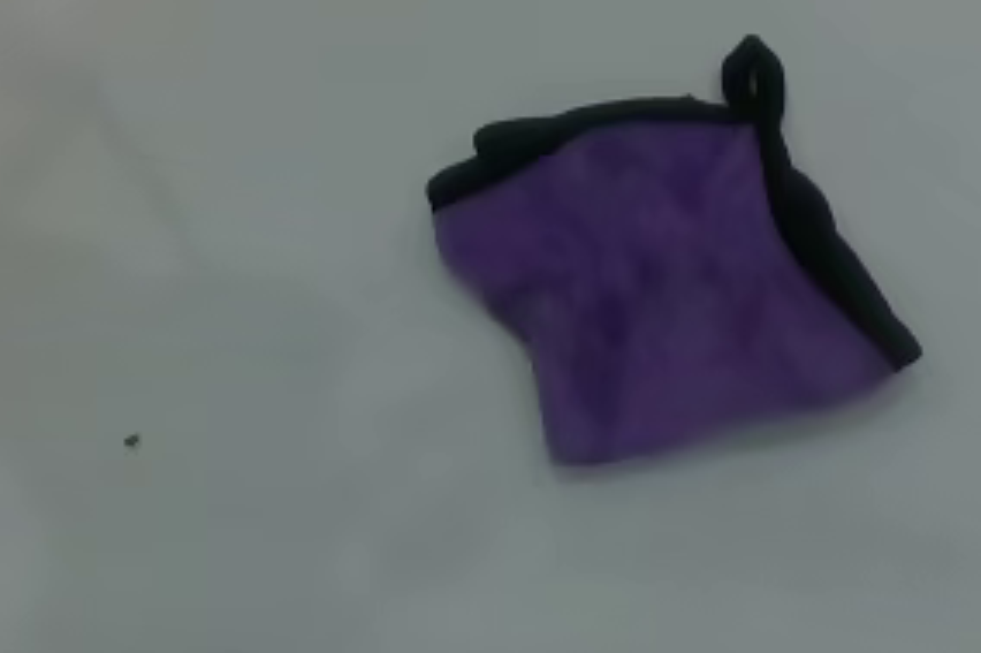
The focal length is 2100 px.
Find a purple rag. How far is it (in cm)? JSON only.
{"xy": [668, 309], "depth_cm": 59.1}
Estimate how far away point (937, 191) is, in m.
0.615
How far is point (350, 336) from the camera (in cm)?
60.5
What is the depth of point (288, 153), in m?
0.645
